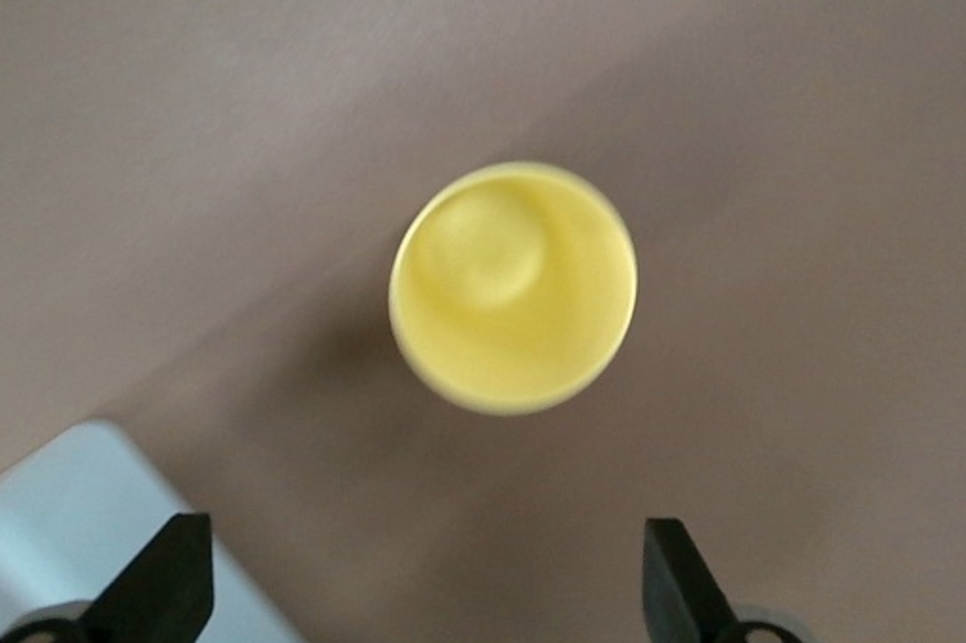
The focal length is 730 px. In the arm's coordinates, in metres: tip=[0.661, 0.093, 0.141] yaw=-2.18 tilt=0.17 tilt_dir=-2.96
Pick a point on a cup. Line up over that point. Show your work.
Cup: pixel (512, 285)
Going straight down, the gripper lands at: (411, 330)
Offset right in the image ≈ 0.042 m
Offset up in the image ≈ 0.018 m
Image right, in the arm's axes = (cos(yaw), sin(yaw)) = (cos(-2.18), sin(-2.18)) = (-0.572, -0.820)
Image up, in the arm's axes = (-sin(yaw), cos(yaw)) = (0.820, -0.572)
Move = offset right × image right + offset up × image up = 0.042 × (-0.572, -0.820) + 0.018 × (0.820, -0.572) = (-0.009, -0.045) m
New position = tip + move = (0.661, 0.093) + (-0.009, -0.045) = (0.652, 0.048) m
Length of the move = √((-0.009)² + (-0.045)²) = 0.046 m
Lined up to begin with (within 0.02 m)? 0.046 ≥ 0.02, so no
